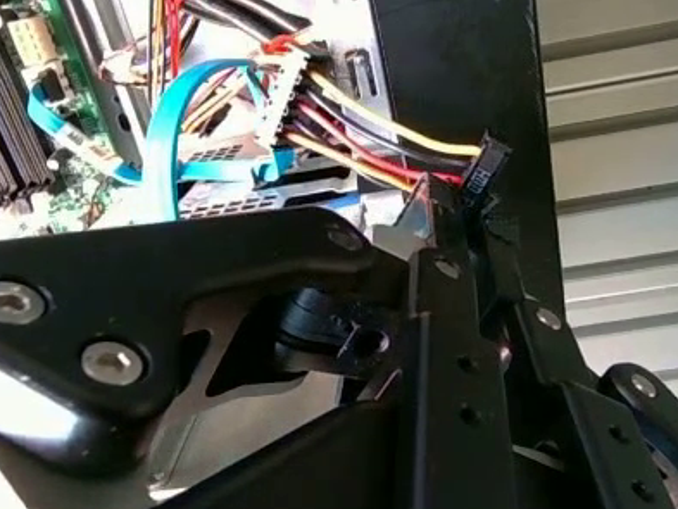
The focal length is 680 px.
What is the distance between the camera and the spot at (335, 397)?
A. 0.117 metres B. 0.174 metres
A
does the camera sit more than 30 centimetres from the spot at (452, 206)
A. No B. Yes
A
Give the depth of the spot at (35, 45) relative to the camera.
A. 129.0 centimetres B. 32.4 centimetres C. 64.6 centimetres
B
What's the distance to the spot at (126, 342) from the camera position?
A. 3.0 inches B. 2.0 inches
A
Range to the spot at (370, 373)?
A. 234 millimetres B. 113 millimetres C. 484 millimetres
B
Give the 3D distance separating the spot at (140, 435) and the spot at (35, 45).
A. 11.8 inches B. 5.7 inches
A
